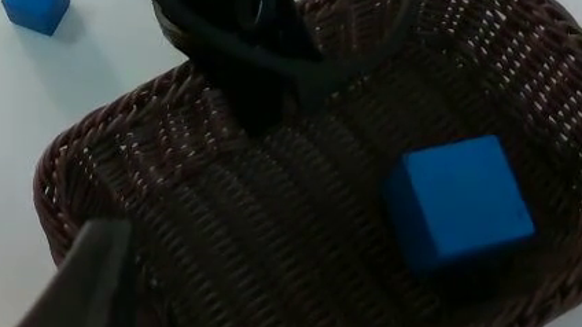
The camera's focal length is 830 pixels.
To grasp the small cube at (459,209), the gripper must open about 7 cm.
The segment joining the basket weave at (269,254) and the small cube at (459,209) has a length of 10 cm.
